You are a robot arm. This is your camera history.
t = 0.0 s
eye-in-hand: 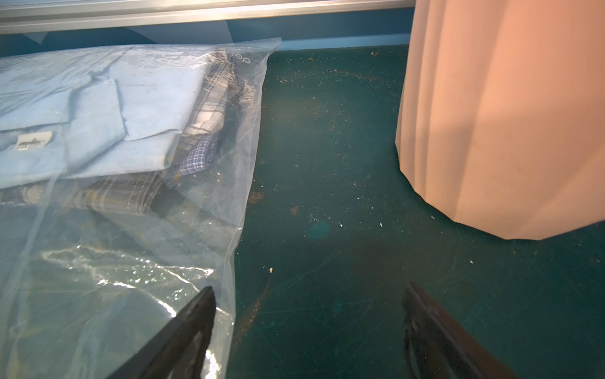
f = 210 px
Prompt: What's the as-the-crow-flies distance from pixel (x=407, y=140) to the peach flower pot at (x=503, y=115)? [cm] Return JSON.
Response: {"answer_cm": 7.5}

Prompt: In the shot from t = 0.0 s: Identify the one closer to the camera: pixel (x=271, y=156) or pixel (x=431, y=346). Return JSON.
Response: {"answer": "pixel (x=431, y=346)"}

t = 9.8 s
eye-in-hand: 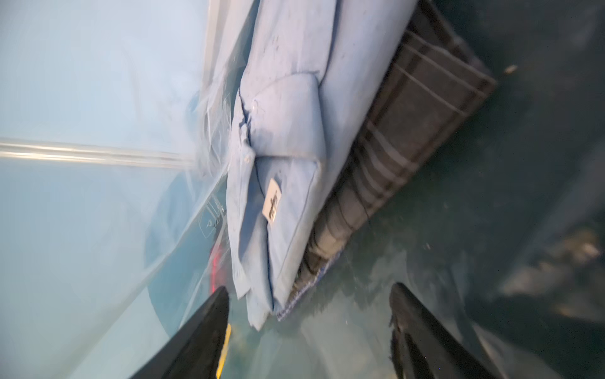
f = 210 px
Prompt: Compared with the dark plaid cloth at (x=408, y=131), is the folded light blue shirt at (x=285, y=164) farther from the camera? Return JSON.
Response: {"answer": true}

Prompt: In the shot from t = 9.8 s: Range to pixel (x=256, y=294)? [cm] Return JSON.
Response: {"answer_cm": 15.9}

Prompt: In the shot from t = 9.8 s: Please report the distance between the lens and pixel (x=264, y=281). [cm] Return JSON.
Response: {"answer_cm": 15.1}

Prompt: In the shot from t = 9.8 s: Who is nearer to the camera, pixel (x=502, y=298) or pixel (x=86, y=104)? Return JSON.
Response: {"answer": "pixel (x=502, y=298)"}

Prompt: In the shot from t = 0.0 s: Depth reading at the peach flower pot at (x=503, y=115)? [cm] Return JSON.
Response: {"answer_cm": 11.1}

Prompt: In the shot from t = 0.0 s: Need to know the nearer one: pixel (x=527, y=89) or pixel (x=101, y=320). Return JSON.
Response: {"answer": "pixel (x=527, y=89)"}

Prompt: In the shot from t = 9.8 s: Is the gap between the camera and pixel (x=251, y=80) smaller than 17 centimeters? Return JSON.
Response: {"answer": false}

